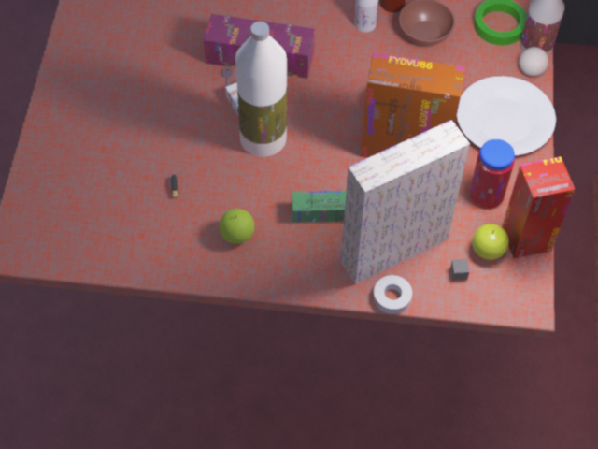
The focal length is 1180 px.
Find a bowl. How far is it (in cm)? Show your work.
Pixel: (426, 21)
Edges: (400, 22), (454, 22)
Size in the image = 454 − 400 = 54 px
Actual size ≈ 10.8 cm
Depth = focal length × actual size ÷ size in the image = 1180 × 10.8 ÷ 54 = 236.0 cm
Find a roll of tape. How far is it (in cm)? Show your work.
Pixel: (389, 303)
Edges: (374, 295), (411, 295)
Size in the image = 411 − 374 = 37 px
Actual size ≈ 6.5 cm
Depth = focal length × actual size ÷ size in the image = 1180 × 6.5 ÷ 37 = 207.3 cm
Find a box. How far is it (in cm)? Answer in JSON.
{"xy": [238, 30], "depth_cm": 229.0}
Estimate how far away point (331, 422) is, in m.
2.92
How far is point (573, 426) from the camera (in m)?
2.92
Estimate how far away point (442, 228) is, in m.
2.08
